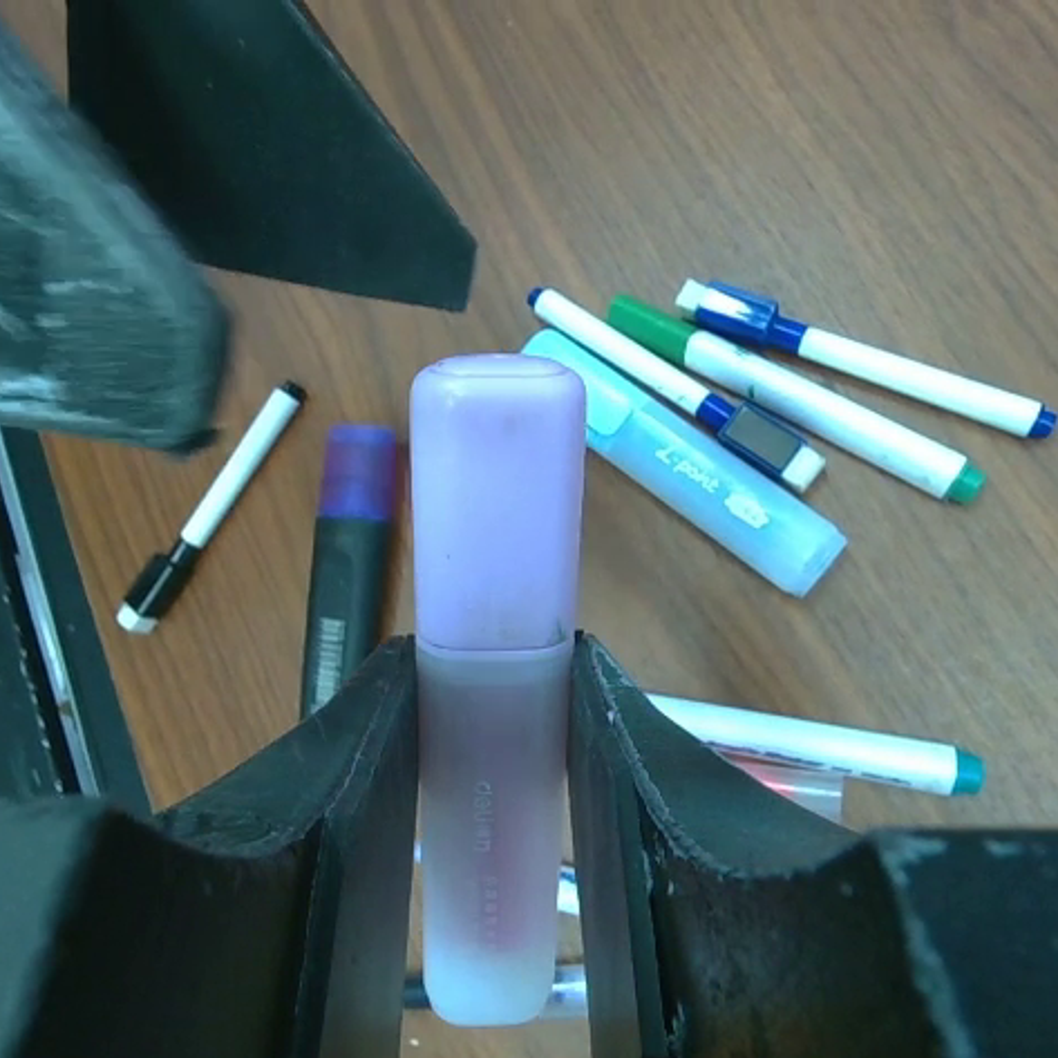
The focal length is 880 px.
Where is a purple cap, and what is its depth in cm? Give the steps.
Position in the image: (359, 475)
Edge pixels: (356, 426), (356, 517)
Span in pixels = 517 − 426 = 91 px
Actual span ≈ 3.2 cm
Depth = focal length × actual span ÷ span in pixels = 880 × 3.2 ÷ 91 = 30.9 cm
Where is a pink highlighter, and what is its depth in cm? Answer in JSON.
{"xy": [497, 419], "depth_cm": 11.2}
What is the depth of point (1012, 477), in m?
0.244
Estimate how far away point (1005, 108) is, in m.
0.259
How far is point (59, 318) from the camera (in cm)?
6.8
